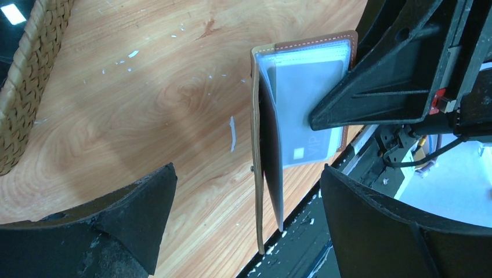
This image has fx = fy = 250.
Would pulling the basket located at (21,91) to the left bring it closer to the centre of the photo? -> no
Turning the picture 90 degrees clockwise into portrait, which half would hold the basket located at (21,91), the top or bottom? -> top
